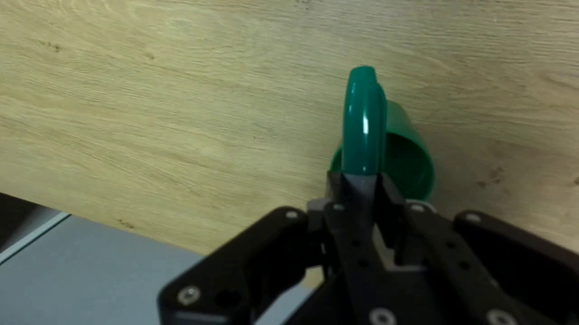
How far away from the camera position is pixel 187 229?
46.1cm

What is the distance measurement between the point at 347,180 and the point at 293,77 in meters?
0.205

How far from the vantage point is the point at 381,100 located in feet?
0.508

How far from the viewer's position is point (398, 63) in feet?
0.998

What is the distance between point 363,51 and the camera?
30.7 centimetres

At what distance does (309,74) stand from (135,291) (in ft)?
2.342

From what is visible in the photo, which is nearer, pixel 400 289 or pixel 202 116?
pixel 400 289

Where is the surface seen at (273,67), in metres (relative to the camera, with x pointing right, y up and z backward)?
(-0.019, 0.097, -0.334)

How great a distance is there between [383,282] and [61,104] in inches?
18.77

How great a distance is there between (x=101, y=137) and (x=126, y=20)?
0.525ft

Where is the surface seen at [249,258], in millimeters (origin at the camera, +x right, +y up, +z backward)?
(-12, -28, -96)

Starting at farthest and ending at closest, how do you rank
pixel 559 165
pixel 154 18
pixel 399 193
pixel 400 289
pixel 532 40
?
pixel 154 18 > pixel 559 165 > pixel 532 40 > pixel 399 193 > pixel 400 289

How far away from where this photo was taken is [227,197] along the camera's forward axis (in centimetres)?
42.0

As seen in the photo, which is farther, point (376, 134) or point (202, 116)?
point (202, 116)

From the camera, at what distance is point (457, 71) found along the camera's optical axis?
0.967 feet

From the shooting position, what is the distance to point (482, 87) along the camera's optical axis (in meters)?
0.295

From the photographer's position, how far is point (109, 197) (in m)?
0.473

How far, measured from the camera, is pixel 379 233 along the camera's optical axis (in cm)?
15.4

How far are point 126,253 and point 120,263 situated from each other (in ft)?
0.108

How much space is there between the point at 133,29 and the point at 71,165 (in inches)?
9.09

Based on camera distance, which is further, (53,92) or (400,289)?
(53,92)

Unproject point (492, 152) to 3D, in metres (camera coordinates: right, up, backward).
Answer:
(0.191, 0.010, -0.317)

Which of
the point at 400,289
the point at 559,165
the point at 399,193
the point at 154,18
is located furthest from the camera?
the point at 154,18
